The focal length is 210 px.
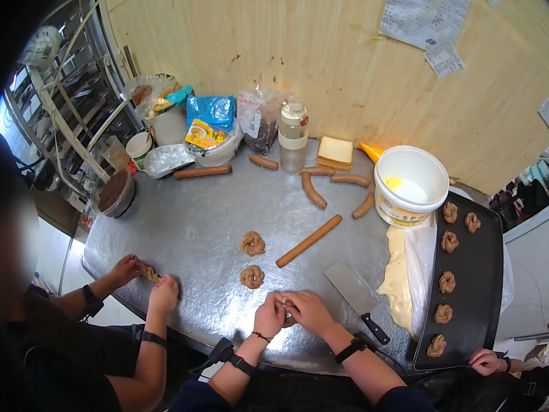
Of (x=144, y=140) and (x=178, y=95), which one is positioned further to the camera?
(x=144, y=140)

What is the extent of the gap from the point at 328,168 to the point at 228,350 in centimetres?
63.5

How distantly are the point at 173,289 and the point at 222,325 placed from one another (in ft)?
0.572

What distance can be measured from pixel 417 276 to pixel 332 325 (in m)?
0.303

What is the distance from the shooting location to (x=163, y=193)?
739 mm

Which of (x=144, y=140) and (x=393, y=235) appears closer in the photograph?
(x=393, y=235)

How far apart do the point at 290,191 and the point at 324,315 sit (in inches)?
15.84

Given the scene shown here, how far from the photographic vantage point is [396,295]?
510 mm

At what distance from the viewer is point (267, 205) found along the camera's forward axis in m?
0.676

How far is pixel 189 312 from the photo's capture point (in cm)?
54.5

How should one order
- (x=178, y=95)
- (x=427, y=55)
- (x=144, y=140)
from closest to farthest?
1. (x=427, y=55)
2. (x=178, y=95)
3. (x=144, y=140)

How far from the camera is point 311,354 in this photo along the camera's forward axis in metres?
0.471

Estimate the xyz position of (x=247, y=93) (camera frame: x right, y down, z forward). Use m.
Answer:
(-0.100, -0.372, 0.626)

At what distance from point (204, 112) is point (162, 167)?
30.1cm

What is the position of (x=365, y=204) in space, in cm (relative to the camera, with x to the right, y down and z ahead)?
(29.4, -0.4, 63.8)

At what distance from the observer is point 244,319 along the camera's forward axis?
53.1 centimetres

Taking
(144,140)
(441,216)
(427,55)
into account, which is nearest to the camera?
(427,55)

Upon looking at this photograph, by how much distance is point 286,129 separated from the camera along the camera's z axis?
57.6cm

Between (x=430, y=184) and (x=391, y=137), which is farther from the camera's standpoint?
(x=391, y=137)

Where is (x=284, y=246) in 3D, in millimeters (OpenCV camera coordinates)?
(29, 118, 613)

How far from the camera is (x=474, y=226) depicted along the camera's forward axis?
503 mm

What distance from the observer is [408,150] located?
1.952 feet

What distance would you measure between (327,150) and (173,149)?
0.625m
